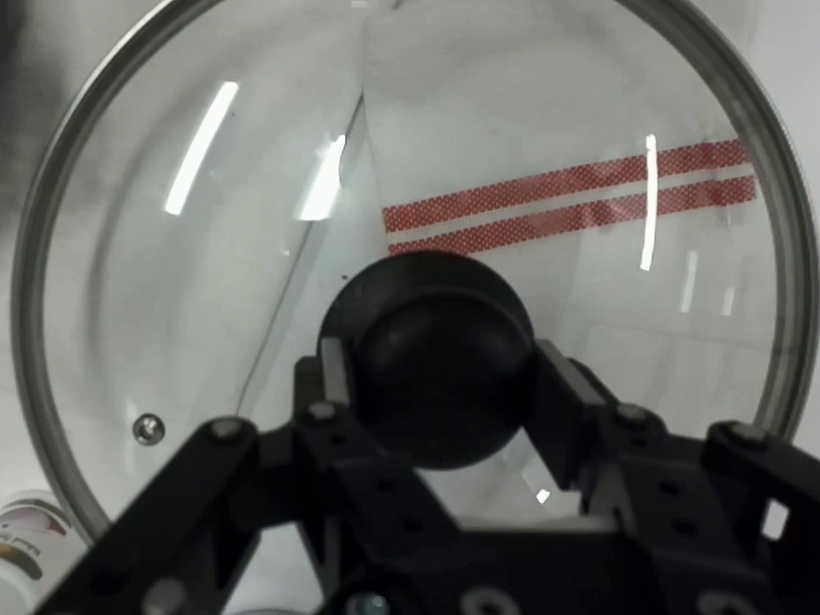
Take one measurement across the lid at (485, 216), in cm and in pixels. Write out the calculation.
Physical size: about 24.3 cm
Edges: (14, 286), (798, 171)
Size in pixels = sqrt((798 - 14)^2 + (286 - 171)^2) = 792 px
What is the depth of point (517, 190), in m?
0.243
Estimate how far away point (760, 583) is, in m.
0.077
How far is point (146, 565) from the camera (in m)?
0.086
